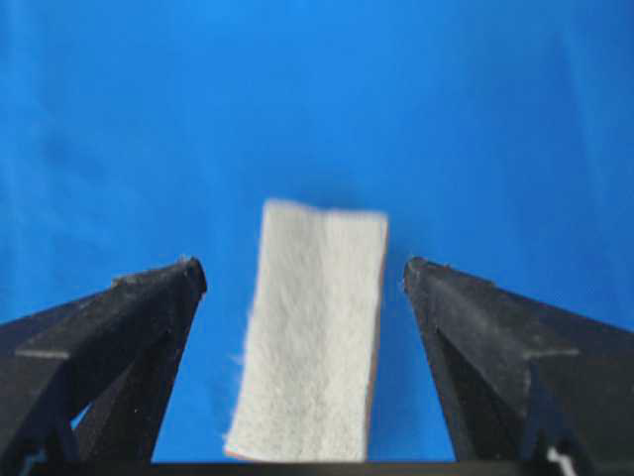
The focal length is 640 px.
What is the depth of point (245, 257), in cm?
29.6
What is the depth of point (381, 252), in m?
0.269
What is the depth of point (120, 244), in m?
0.298
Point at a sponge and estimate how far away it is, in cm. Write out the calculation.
Position in the image: (304, 401)
Edges: (248, 328), (377, 344)
Span in the image = sqrt((377 - 248)**2 + (344 - 328)**2) = 130 px
Real span ~ 5.3 cm
Depth = focal length * real span / span in the image = 640 * 5.3 / 130 = 26.1 cm
